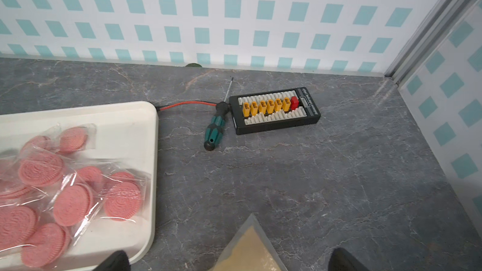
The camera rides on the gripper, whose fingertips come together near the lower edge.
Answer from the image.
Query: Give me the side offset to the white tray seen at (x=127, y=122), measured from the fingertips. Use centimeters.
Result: Left 16.8 centimeters
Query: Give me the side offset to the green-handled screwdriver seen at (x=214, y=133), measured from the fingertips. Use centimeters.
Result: Left 2.1 centimeters
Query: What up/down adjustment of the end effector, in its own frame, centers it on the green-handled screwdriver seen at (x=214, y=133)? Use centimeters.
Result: Down 2.8 centimeters
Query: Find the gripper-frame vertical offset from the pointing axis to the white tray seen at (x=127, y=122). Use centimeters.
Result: Down 2.4 centimeters
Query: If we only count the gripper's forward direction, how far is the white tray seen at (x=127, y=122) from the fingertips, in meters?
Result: Approx. 0.261 meters
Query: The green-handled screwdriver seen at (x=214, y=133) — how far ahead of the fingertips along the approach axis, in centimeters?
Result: Approx. 22.5 centimeters
